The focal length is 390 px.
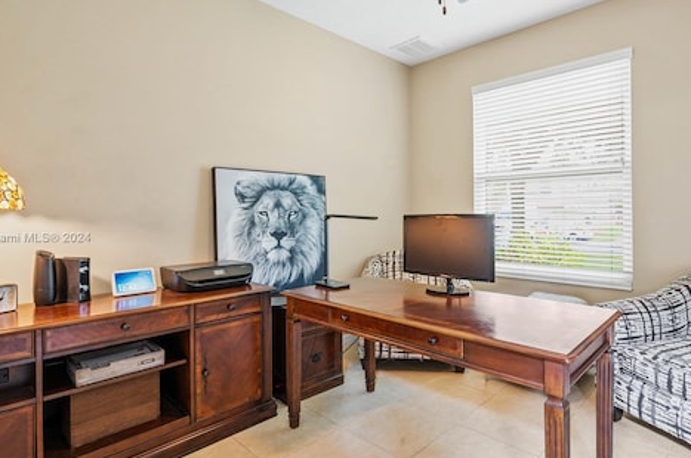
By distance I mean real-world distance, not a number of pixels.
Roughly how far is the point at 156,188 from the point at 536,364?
234cm

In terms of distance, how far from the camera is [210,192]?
2.79 meters

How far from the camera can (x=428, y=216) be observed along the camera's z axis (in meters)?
2.23

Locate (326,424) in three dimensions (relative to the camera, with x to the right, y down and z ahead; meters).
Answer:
(-0.11, 1.18, 2.33)

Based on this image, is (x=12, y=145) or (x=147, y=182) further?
(x=147, y=182)

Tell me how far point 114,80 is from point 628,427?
3616 mm

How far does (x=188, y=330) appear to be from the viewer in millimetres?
2143

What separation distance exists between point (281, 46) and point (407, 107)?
63.5 inches

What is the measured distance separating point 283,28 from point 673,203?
10.5 feet

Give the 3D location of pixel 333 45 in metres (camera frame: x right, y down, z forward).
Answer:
(-0.09, -1.63, 3.53)

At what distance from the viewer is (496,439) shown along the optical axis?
2094 millimetres

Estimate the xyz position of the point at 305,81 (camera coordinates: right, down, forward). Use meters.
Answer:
(-0.32, -1.22, 3.32)

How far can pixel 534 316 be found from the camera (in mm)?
1635

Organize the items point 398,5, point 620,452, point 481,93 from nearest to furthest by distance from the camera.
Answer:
1. point 620,452
2. point 398,5
3. point 481,93

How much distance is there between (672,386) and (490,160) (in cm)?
230

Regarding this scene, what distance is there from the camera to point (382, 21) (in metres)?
3.26

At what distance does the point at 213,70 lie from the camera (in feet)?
9.19

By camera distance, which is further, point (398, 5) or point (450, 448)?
point (398, 5)

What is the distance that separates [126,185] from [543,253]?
124 inches

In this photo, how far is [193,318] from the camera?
2147mm

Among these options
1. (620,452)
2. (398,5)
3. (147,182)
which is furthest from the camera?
(398,5)

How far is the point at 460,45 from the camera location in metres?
3.68

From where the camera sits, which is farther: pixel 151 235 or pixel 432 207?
pixel 432 207
